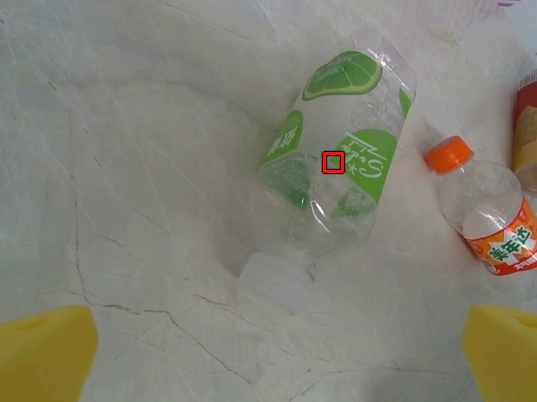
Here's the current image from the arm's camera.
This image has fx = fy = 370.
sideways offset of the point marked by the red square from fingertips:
Right by 0.026 meters.
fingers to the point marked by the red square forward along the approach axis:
0.090 meters.
